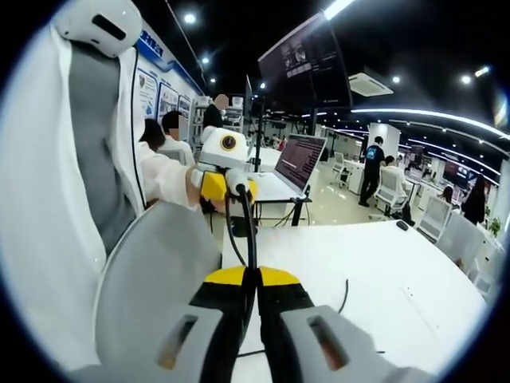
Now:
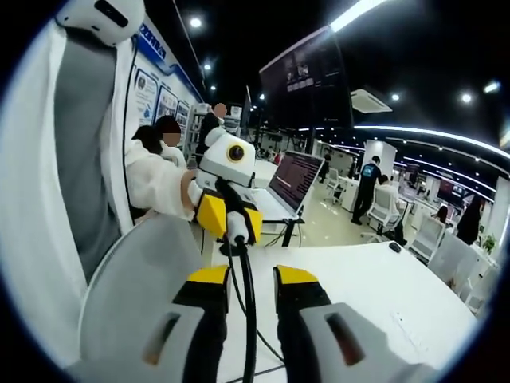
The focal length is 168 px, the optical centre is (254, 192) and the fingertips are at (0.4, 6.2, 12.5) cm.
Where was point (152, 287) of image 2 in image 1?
[166, 269]
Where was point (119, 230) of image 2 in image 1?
[134, 214]
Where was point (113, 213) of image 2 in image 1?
[128, 199]
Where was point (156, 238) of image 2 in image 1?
[168, 221]
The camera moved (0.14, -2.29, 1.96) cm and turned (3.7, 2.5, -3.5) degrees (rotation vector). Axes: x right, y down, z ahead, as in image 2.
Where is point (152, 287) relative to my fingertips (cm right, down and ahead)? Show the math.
Same point in image 1: (166, 269)
Lens distortion: too large to triangulate
Depth by eye ≈ 22.5 cm
Right of the camera ≈ -18.3 cm
Down from the camera ≈ 17.1 cm
Offset = (right, down, depth) - fingertips = (-18.3, 17.1, 22.5) - (0.4, 6.2, 12.5) = (-18.7, 10.9, 10.0) cm
Between the fingers? no
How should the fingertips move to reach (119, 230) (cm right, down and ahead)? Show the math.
Same point in image 1: (134, 214)
Lens distortion: too large to triangulate
Depth by eye ≈ 21.3 cm
Right of the camera ≈ -22.9 cm
Down from the camera ≈ 6.6 cm
Offset = (right, down, depth) - fingertips = (-22.9, 6.6, 21.3) - (0.4, 6.2, 12.5) = (-23.3, 0.4, 8.8) cm
Between the fingers? no
